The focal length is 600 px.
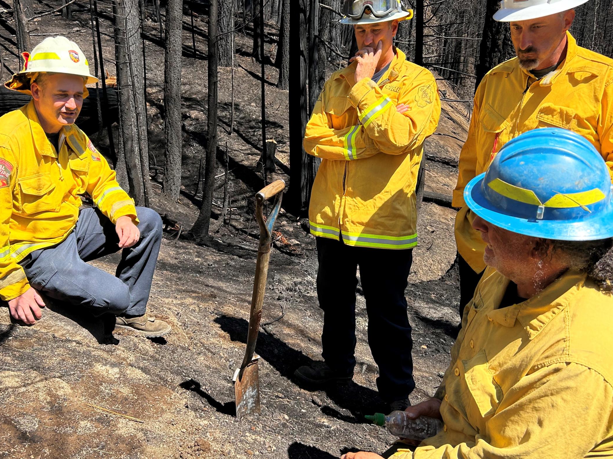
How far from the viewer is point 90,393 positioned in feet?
9.66

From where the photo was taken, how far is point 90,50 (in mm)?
16642

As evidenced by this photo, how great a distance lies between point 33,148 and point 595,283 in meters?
2.73

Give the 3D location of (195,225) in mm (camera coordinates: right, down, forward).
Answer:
(-1512, -60, 8145)

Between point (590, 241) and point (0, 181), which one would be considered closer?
point (590, 241)

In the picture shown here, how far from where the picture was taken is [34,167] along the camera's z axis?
10.4 feet

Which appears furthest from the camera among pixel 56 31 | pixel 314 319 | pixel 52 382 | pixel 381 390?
pixel 56 31

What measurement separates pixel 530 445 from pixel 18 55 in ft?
45.5

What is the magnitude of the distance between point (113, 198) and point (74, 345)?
88 cm

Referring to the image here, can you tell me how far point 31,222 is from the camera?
3188 mm

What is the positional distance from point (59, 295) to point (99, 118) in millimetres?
6566

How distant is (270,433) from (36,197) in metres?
1.75

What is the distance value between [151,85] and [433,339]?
11447mm

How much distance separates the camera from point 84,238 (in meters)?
3.55

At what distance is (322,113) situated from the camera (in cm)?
351

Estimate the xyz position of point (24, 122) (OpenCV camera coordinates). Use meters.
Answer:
(-1.49, -0.56, 3.13)

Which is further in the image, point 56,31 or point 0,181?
point 56,31

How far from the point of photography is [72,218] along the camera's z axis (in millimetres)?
3396

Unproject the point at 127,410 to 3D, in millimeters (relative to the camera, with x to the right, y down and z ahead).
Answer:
(-866, 879, 2891)

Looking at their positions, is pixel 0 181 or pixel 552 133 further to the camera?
pixel 0 181

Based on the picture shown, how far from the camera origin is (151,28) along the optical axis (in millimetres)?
19347

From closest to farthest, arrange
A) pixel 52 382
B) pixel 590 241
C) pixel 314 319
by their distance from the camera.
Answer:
pixel 590 241 → pixel 52 382 → pixel 314 319

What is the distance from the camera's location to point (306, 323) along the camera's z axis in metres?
5.00
